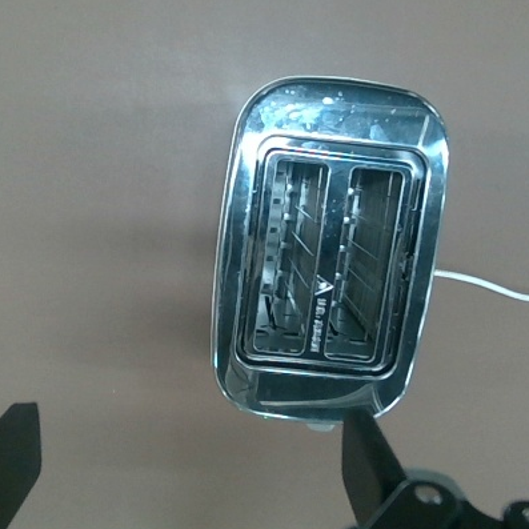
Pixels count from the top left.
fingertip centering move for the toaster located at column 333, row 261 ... Right by 8.6 cm; up by 1.5 cm.
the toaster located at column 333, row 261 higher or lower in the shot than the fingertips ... Higher.
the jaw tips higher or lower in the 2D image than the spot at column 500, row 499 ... Higher.
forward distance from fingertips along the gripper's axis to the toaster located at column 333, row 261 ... 20.4 cm.
